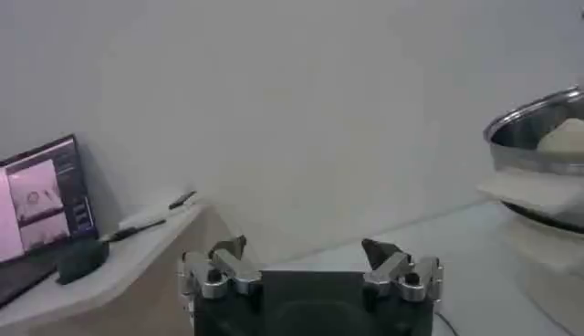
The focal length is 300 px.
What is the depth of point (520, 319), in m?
0.365
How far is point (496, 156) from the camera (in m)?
0.318
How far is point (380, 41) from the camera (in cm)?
58.2
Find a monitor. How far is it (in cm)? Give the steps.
Location: (46, 206)
Endpoints: (27, 151), (48, 245)
Apparent span = sqrt((48 - 27)^2 + (245 - 151)^2) = 96 px
Physical span: about 22.6 cm
Depth = focal length * physical span / apparent span = 300 * 22.6 / 96 = 70.6 cm
